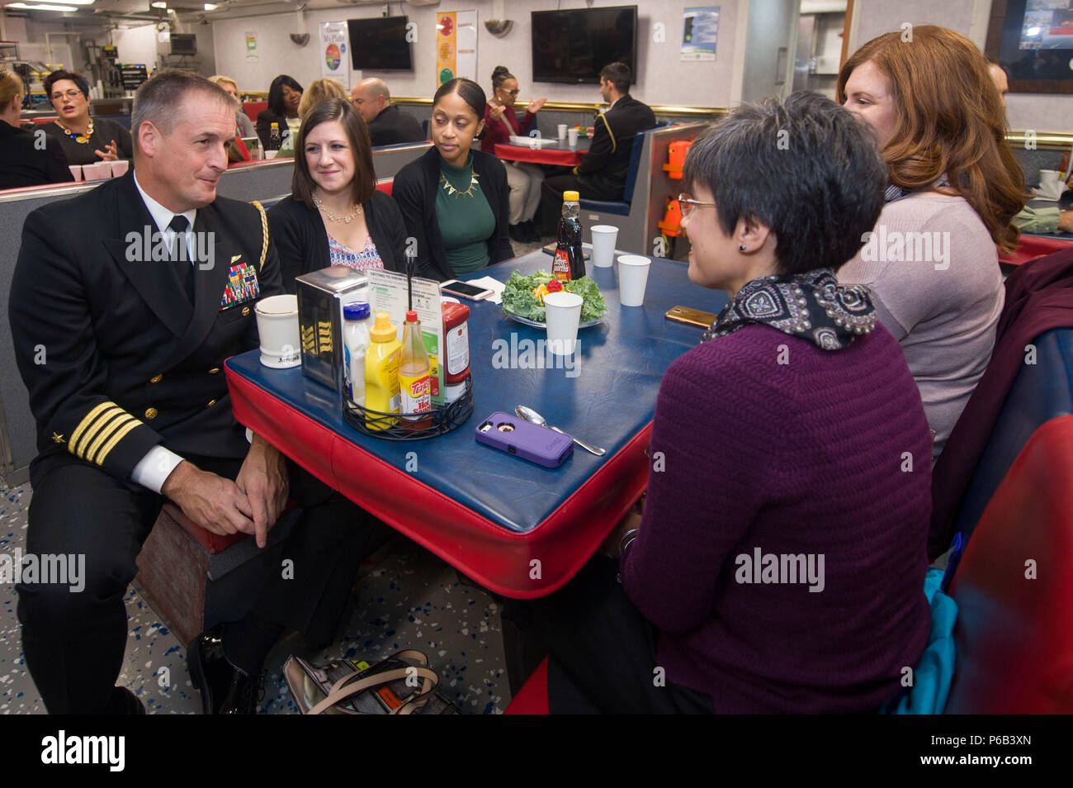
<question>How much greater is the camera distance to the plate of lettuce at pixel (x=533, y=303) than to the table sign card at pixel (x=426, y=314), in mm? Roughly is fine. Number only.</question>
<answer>390</answer>
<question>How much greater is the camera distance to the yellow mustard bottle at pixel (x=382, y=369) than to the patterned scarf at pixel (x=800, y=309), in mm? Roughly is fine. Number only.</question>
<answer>226</answer>
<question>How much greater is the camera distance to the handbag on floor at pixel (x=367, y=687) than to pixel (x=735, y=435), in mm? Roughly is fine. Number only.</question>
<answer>512</answer>
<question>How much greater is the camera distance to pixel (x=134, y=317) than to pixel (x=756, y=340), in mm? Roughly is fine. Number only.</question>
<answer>579</answer>
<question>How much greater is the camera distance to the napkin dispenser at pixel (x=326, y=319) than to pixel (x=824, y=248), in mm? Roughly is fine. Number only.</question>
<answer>271</answer>
